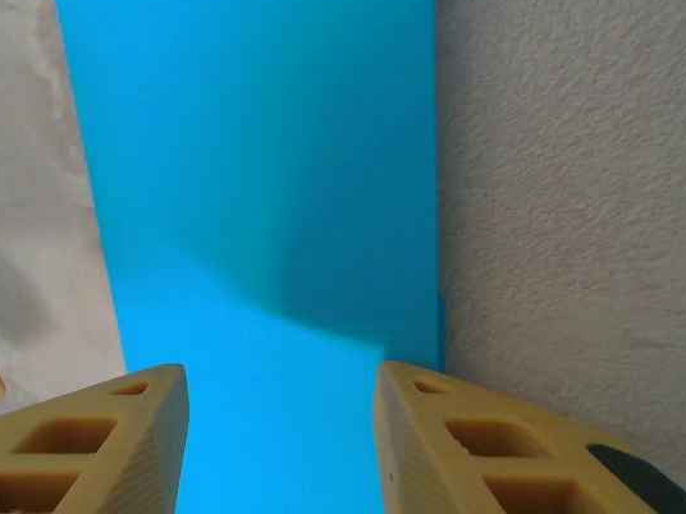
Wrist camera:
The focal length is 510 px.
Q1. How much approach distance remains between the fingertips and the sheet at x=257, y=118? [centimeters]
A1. Around 3.1 centimeters to go.

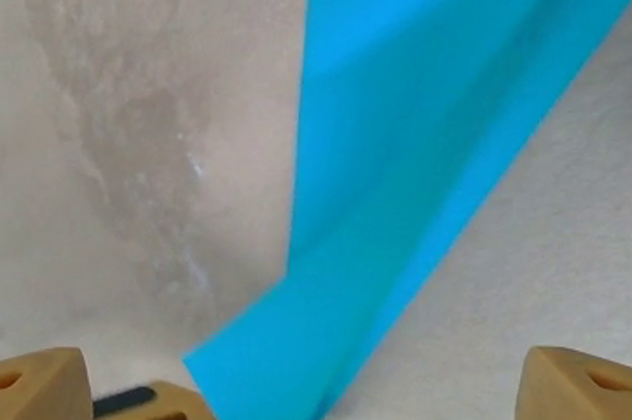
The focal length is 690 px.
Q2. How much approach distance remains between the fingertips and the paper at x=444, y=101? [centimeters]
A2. Around 6.9 centimeters to go.

